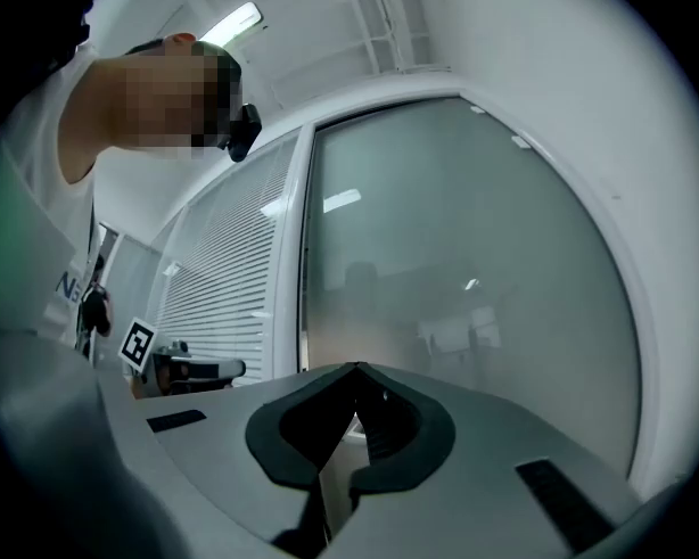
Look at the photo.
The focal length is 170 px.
Q: how far is point (495, 355) from point (483, 153) in real life
I need it in inches.
A: Around 24.9 in.
Q: how far is point (356, 188) from point (397, 261) in real life
I need it in inches.
A: Around 12.5 in.
Q: how far is point (372, 322) from point (484, 366) in real life
I need it in inches.
A: Around 9.7 in.
Q: the depth at point (495, 355) (inches)?
A: About 10.1 in from the camera.
Q: For this photo, is point (483, 153) or point (484, 366) closer to the camera?
A: The nearer one is point (484, 366).
Q: the depth at point (372, 322) (inches)?
A: It's 14.6 in away.
